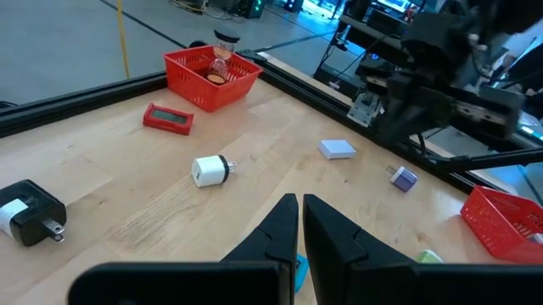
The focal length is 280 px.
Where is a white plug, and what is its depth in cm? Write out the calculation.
Pixel: (212, 168)
Edge pixels: (212, 155), (216, 184)
Size in the image = √((216 − 212)² + (184 − 155)²) = 29 px
True size ≈ 3.3 cm
Depth = focal length × true size / size in the image = 280 × 3.3 / 29 = 31.9 cm
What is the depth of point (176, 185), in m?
0.308
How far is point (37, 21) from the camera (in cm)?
219.6
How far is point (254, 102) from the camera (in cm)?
52.7
